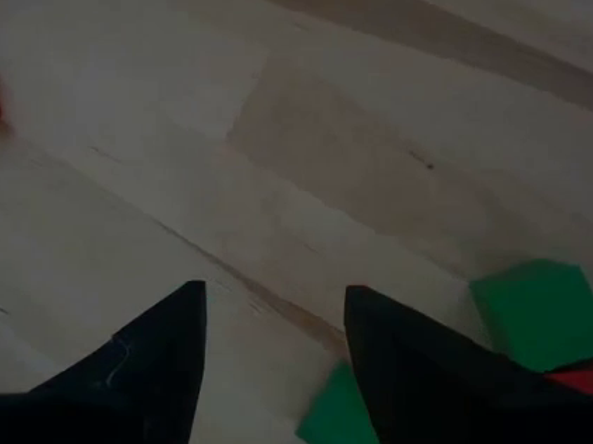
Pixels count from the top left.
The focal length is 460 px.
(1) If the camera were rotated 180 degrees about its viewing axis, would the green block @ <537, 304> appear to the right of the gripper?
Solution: No
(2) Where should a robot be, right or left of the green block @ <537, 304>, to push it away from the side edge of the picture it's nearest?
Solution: Right
